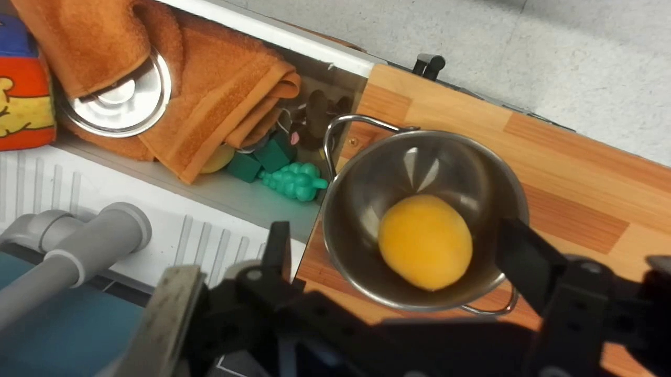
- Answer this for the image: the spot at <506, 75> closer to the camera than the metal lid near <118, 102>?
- nope
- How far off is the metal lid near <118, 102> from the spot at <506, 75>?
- 0.761 meters
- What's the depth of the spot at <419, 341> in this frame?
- 0.085 meters
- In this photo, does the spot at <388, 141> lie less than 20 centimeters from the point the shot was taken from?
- nope
